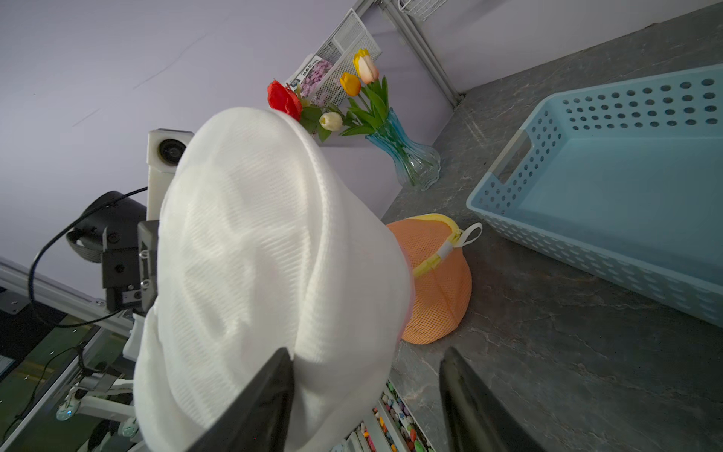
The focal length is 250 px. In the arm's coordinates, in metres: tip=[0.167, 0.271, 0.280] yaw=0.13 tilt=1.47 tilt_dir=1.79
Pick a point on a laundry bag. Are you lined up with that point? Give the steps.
Laundry bag: at (242, 254)
Where the gripper would land if lowered vertically: (376, 371)
Gap right in the picture ≈ -0.018 m
Gap up in the picture ≈ 0.027 m
Picture right, in the arm's axes = (cos(yaw), sin(yaw)) = (cos(0.13), sin(0.13)) = (0.992, 0.130)
Picture up, in the arm's axes = (-sin(yaw), cos(yaw)) = (-0.130, 0.992)
Move = gap right × picture right + gap up × picture up = -0.018 × (0.992, 0.130) + 0.027 × (-0.130, 0.992) = (-0.021, 0.024) m
Target = tip + move = (0.167, 0.271) + (-0.021, 0.024) = (0.146, 0.295) m
Length of the move = √((-0.021)² + 0.024²) = 0.032 m
Lined up (within 0.02 m)? 0.032 ≥ 0.02, so no
